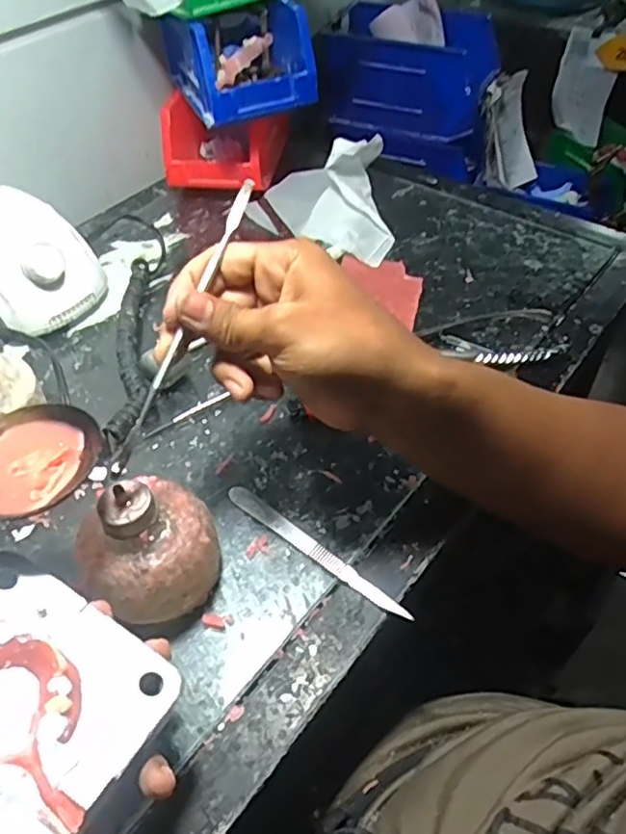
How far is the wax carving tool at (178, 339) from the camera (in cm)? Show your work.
Edge pixels: (251, 179), (113, 476)
True size parallel to the image plane ≈ 16.9 cm
Apparent size = √((251 - 113)² + (476 - 179)²) = 327 px
Focal length ≈ 620 px
Distance from the camera = focal length × true size / apparent size = 620 × 16.9 / 327 = 32.0 cm
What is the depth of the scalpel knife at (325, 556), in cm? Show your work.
Edge pixels: (230, 489), (412, 621)
True size parallel to the image plane ≈ 13.6 cm
Apparent size = √((412 - 230)² + (621 - 489)²) = 225 px
Distance from the camera = focal length × true size / apparent size = 620 × 13.6 / 225 = 37.5 cm
